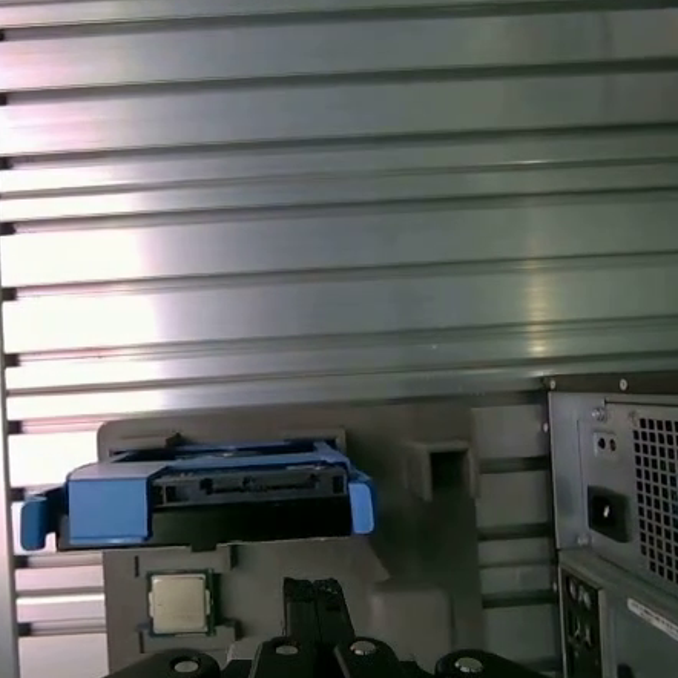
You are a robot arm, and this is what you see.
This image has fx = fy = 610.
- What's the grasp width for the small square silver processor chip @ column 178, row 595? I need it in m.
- 0.034 m
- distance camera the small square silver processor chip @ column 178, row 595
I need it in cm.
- 33.6 cm
